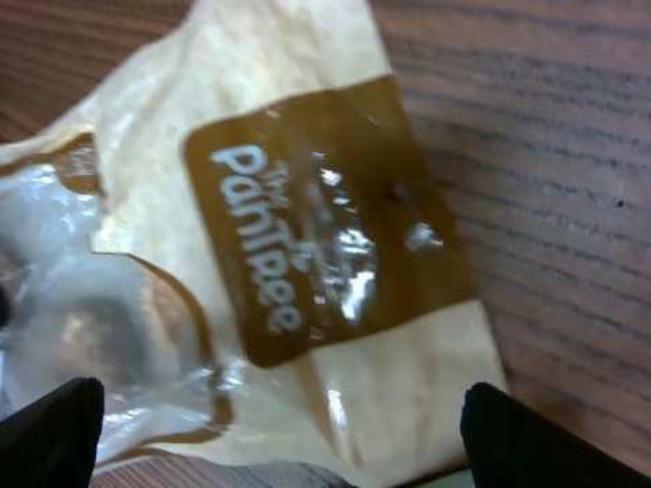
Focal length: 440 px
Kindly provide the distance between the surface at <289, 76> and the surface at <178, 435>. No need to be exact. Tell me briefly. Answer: Straight line: 122 mm.
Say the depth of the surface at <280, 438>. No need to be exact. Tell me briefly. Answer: I'd estimate 139 mm.
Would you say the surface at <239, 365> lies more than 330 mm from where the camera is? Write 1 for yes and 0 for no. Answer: 0
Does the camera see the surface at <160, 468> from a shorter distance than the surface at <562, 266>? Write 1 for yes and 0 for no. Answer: 0
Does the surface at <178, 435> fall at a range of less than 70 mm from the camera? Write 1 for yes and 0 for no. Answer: 0
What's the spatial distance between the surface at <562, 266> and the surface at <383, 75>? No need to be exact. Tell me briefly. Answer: About 73 mm.
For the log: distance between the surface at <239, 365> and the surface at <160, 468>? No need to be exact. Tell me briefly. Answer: Just about 60 mm.
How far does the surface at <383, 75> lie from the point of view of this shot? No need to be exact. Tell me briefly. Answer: Looks like 132 mm.
